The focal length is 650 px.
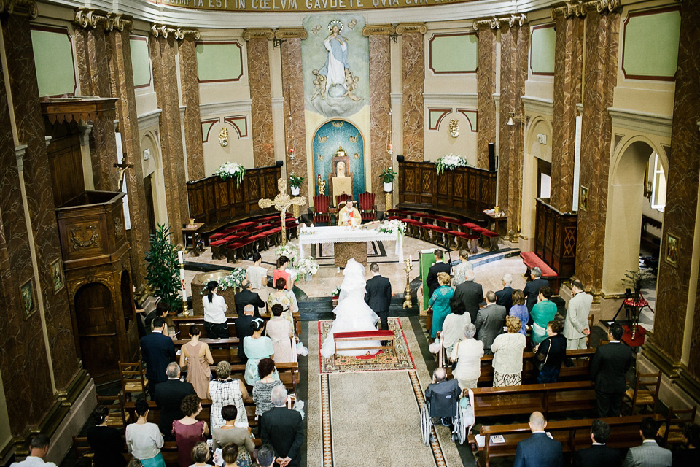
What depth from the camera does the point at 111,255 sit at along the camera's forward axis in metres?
10.5

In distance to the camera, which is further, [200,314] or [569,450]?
[200,314]

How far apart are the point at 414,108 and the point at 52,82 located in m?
12.6

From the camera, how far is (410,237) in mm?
19672

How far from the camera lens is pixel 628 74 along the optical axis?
37.3 ft

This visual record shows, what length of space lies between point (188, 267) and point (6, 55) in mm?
8927

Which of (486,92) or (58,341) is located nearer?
(58,341)

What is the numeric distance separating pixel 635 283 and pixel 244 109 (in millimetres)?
13150

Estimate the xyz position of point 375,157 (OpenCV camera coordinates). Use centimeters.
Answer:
(84, -253, 2178)

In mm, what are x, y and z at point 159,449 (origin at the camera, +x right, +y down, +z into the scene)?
(-2093, 2365, 7133)

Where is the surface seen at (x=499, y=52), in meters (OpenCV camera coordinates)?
(4.21, -5.09, 18.27)

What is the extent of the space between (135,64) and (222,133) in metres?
5.49

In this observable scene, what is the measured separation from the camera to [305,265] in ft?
48.2

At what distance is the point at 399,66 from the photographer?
21.0 metres

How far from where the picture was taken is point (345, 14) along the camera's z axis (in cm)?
2067

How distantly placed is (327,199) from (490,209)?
5.48 metres

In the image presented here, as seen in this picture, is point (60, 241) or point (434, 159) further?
point (434, 159)

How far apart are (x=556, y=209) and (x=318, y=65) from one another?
1024 centimetres

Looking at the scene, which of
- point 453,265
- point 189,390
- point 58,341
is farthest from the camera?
point 453,265

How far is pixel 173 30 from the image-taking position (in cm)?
1742

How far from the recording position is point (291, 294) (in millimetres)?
11508

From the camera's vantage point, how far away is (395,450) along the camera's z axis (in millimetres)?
8719

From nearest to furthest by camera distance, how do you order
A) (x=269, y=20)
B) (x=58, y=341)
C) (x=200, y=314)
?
1. (x=58, y=341)
2. (x=200, y=314)
3. (x=269, y=20)
